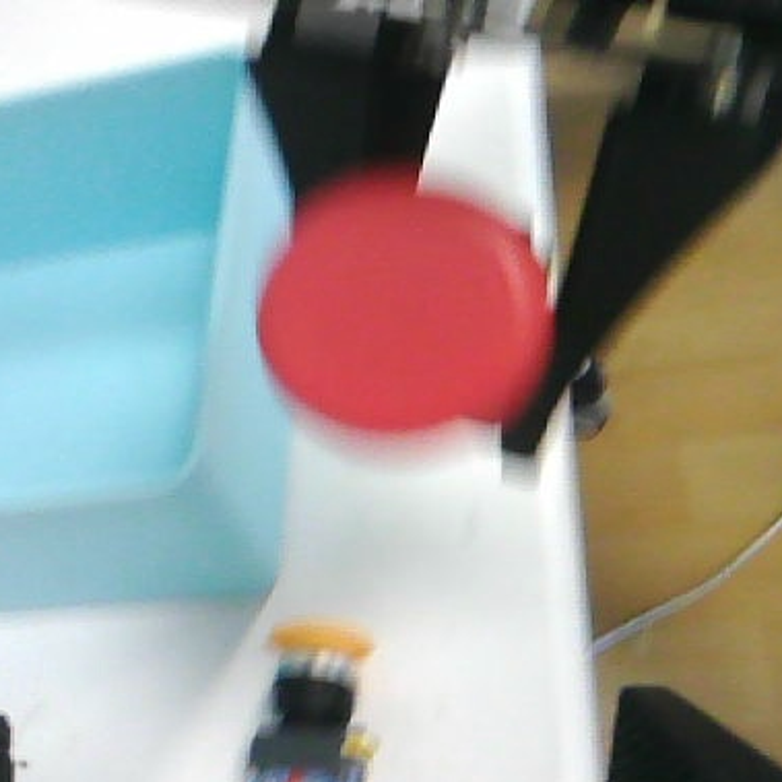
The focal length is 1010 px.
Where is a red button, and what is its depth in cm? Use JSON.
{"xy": [407, 314], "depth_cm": 13.9}
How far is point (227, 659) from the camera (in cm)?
39.1
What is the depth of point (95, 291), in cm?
52.2
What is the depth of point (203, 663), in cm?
39.3
